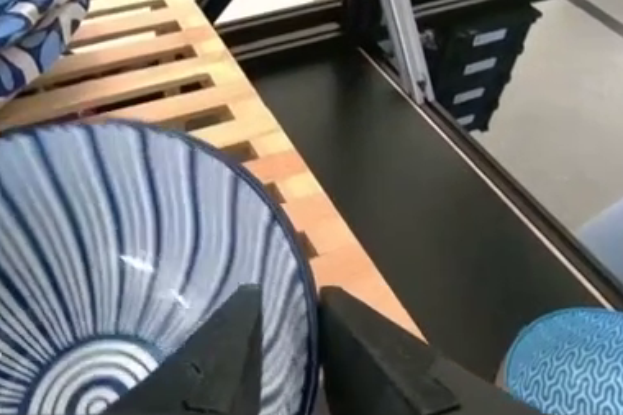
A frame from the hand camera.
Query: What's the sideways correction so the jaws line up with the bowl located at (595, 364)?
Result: Around 0.187 metres to the right.
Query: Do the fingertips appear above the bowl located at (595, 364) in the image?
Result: Yes.
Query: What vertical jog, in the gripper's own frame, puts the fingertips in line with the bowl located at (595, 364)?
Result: Move the gripper 0.124 metres down.
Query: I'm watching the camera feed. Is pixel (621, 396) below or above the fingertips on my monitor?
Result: Pixel (621, 396) appears below the fingertips in the photo.
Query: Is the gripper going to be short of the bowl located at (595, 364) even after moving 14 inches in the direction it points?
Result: no
